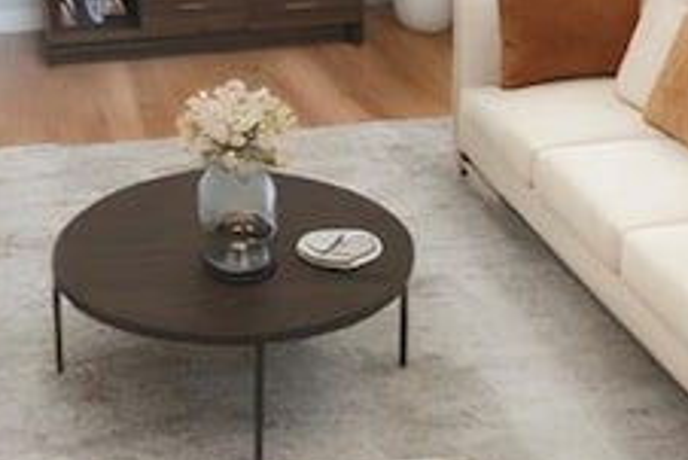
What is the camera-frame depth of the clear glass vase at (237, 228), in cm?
369.5
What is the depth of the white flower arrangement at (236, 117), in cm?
361.5
